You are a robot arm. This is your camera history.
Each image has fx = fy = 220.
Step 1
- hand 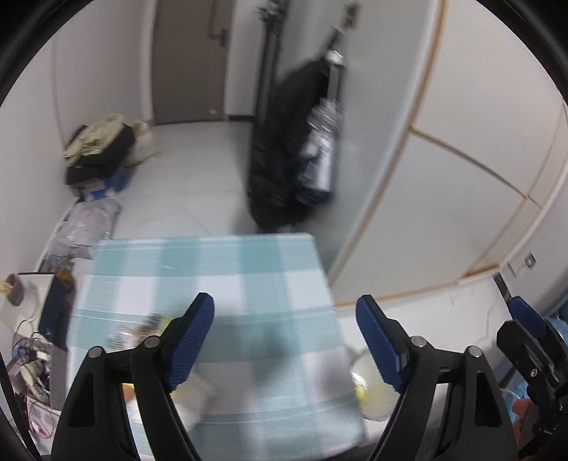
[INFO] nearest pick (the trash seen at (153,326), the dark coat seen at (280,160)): the trash
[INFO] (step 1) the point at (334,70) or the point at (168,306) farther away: the point at (334,70)
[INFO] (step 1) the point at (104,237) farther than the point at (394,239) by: 30 centimetres
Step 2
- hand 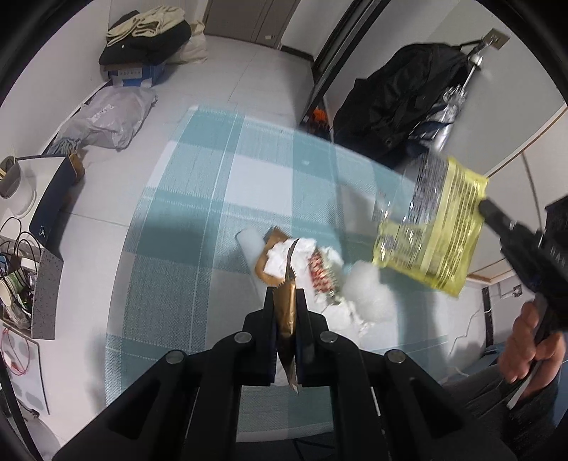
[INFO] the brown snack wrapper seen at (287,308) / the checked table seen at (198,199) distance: 13 centimetres
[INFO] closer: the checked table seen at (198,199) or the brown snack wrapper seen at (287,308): the brown snack wrapper
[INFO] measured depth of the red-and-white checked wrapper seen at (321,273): 18 centimetres
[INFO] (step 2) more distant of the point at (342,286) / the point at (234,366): the point at (342,286)
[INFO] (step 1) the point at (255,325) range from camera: 26 centimetres
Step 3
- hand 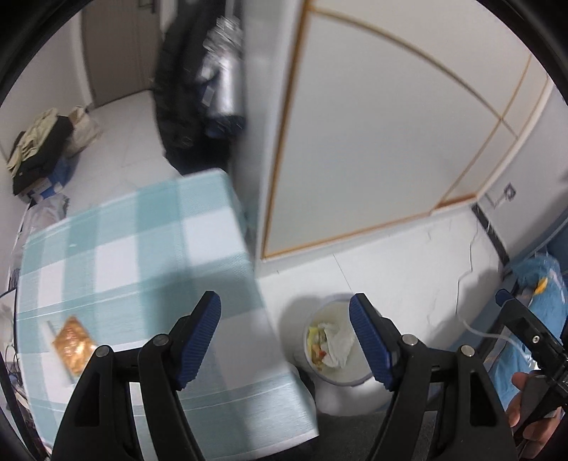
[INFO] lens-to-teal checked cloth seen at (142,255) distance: 20 centimetres
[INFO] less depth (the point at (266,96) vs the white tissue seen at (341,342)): the point at (266,96)
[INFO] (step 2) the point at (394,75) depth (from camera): 29 centimetres
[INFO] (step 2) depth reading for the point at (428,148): 32 centimetres
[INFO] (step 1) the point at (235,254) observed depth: 32 centimetres
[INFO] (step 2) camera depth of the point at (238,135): 23 centimetres
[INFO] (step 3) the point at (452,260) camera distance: 70 centimetres
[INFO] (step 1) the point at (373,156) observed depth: 28 centimetres
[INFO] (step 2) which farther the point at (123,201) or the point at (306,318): the point at (123,201)
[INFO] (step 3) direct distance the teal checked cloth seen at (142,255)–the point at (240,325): 13 centimetres
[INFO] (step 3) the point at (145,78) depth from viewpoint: 122 centimetres
